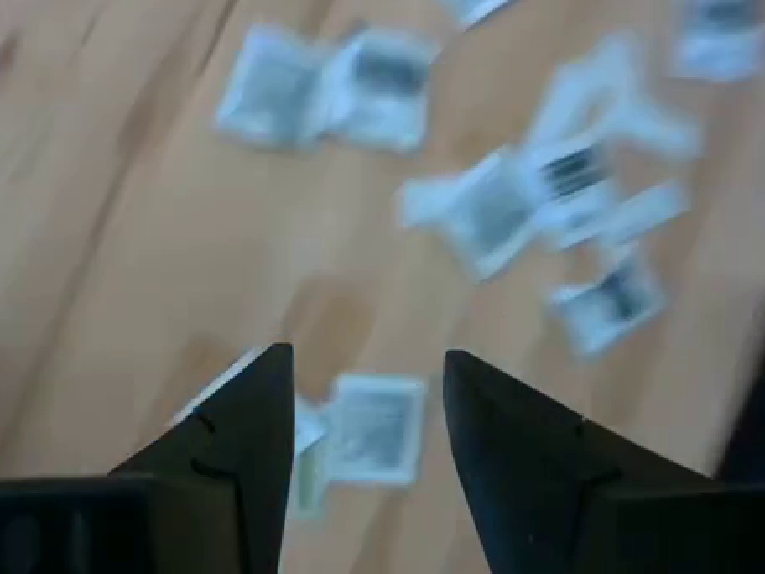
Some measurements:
[request] Is the white packet at x=272, y=113 less than 400 mm away from the gripper tips or not? True or false?
[reply] True
